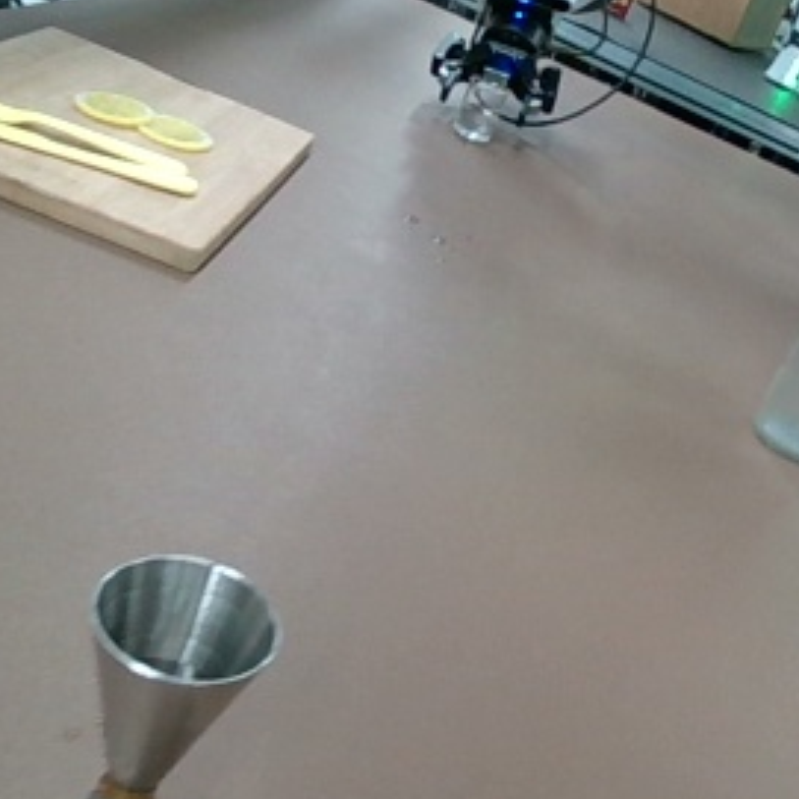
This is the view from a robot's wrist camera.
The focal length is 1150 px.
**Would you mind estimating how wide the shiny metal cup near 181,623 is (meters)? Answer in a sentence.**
It's about 0.049 metres across.

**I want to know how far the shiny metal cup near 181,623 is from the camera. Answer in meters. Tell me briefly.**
0.307 metres or so.

